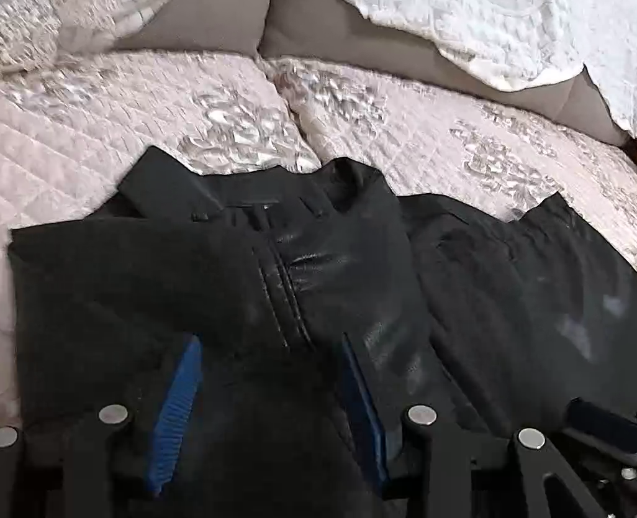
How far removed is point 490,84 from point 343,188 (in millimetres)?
457

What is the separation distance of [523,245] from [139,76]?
39.1 centimetres

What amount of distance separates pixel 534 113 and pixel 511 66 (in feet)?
0.678

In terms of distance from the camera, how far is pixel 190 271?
0.139 meters

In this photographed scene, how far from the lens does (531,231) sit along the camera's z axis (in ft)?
0.948

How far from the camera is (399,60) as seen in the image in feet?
1.625

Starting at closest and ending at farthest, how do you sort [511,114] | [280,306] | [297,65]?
1. [280,306]
2. [297,65]
3. [511,114]

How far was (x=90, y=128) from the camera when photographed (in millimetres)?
252

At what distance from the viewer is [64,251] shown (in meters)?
0.134

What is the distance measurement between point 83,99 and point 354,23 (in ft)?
1.180

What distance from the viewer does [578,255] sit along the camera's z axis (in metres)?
0.273

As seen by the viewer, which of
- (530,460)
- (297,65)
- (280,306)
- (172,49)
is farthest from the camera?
(297,65)

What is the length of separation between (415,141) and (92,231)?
1.149 ft

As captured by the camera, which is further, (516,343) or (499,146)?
(499,146)

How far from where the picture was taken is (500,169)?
0.419 meters

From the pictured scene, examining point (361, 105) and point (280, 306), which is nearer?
point (280, 306)

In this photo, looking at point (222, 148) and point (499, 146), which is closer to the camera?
point (222, 148)

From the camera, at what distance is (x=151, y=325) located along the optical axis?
0.129 m

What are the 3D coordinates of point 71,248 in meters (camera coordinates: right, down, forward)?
(-0.102, -0.004, 0.135)

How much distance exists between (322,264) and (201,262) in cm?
4.7

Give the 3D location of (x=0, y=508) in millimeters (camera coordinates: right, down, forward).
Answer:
(-52, 45, 37)

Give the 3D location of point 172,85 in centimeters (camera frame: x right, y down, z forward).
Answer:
(-14.2, -17.3, 33.0)

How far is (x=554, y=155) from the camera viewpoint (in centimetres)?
54.5
